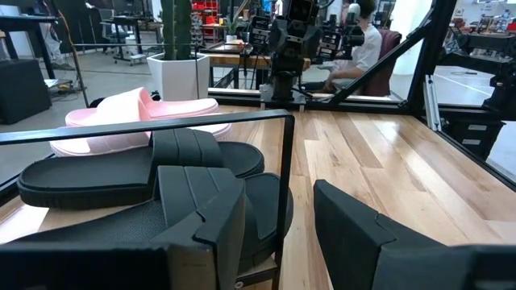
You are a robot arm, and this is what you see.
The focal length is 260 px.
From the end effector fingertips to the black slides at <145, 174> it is 0.226 m.
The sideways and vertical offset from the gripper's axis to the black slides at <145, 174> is 0.137 m to the left and 0.071 m down.
